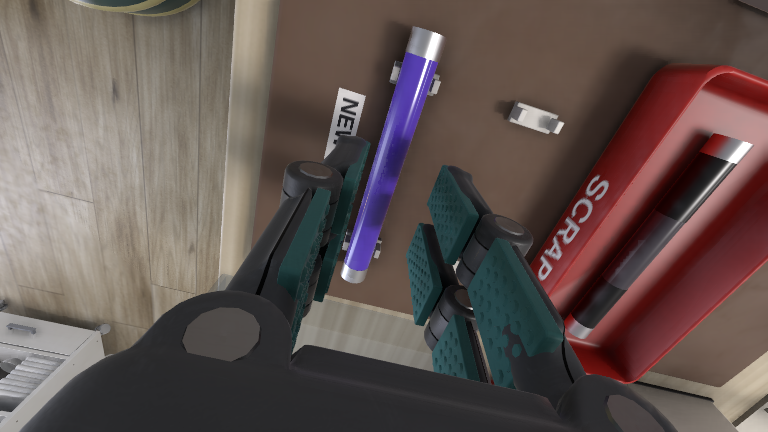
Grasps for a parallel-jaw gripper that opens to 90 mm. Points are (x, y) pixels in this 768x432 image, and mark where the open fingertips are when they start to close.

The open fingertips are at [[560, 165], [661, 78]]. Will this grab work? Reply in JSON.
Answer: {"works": false, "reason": "misses"}

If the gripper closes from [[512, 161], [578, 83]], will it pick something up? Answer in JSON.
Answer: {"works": true}

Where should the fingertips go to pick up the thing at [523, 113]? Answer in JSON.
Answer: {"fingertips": [[488, 158], [582, 72]]}

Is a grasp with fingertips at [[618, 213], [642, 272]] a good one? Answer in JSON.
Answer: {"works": true}

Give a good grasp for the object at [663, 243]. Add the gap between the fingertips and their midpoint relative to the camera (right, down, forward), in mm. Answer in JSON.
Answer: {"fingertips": [[564, 266], [644, 289]], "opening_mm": 57, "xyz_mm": [145, 40, 205]}

